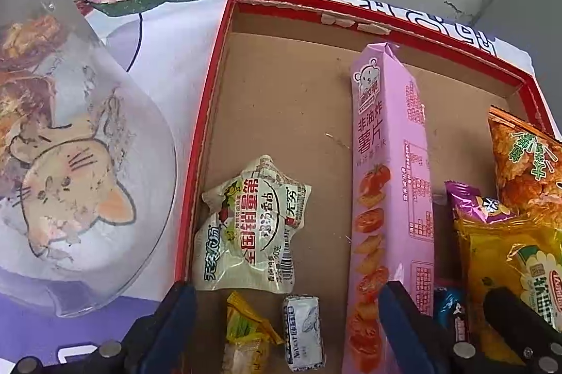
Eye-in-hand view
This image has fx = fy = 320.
Operator: Find the red-rimmed cardboard box and give the pixel. Write "can't see it" for anything that's not in the picture.
Robot: (202, 146)
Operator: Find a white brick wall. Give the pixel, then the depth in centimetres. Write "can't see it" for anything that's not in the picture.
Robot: can't see it
Operator: At which pixel can you see a small blue-white candy, and how far away, in centimetres? Write "can't see it" for anything that's not in the picture.
Robot: (303, 334), 14 cm
Operator: Point to the long pink chip pack, then give the depth in centimetres. Write "can't see it" for anything that's not in the picture.
Robot: (387, 228), 15 cm
Operator: Locate a yellow candy with one point. Write "can't see it" for anything that's not in the picture.
Robot: (241, 368)
